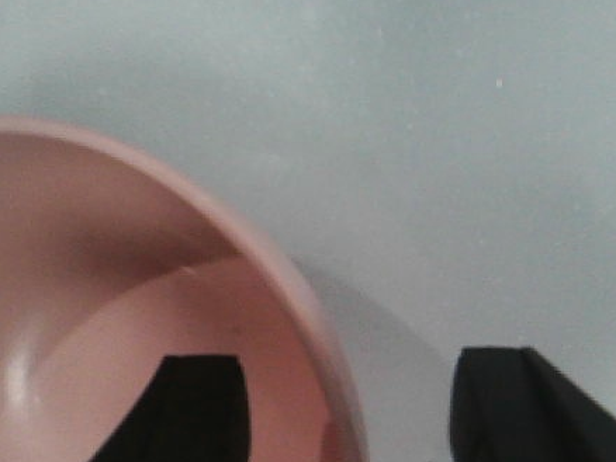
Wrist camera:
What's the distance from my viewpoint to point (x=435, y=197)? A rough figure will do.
167 millimetres
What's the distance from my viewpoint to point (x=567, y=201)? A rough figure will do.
160 millimetres
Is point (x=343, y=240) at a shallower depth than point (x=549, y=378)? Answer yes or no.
no
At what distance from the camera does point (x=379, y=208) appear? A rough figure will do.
171 millimetres
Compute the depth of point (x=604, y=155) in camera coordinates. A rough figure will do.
157 millimetres
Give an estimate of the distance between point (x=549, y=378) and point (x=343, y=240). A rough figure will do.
85 millimetres
